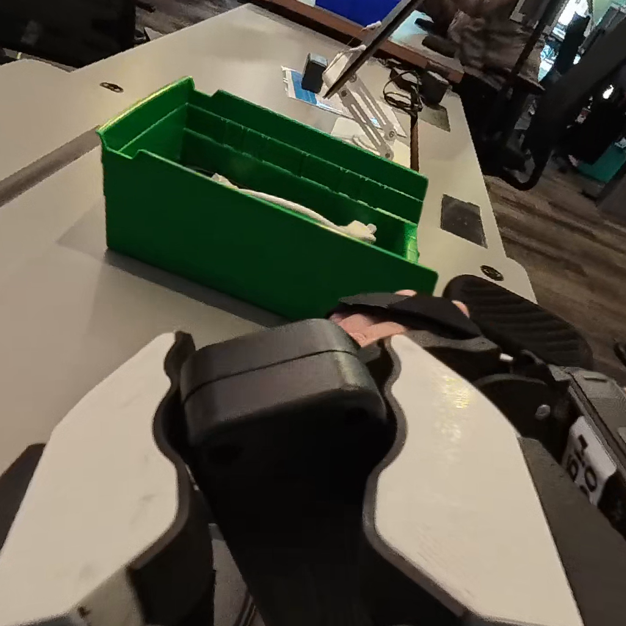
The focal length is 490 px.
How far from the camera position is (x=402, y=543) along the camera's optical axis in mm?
69

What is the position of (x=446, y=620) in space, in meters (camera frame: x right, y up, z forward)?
(0.017, -0.040, 0.060)

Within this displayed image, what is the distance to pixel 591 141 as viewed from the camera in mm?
4393

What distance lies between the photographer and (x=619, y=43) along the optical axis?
2042 mm

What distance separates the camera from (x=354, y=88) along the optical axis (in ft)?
3.43

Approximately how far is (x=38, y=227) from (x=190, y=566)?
0.44 meters

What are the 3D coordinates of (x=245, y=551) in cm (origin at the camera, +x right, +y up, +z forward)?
(-1.5, -5.4, 10.4)

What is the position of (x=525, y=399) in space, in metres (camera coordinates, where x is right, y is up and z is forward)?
(0.074, -0.031, 0.173)

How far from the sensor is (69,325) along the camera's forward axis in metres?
0.35

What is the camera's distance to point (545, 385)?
0.576 feet

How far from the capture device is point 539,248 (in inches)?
120.65

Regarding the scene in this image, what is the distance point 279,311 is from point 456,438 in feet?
1.20

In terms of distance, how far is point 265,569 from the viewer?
0.11 metres

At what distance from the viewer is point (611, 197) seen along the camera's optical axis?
4.12 metres
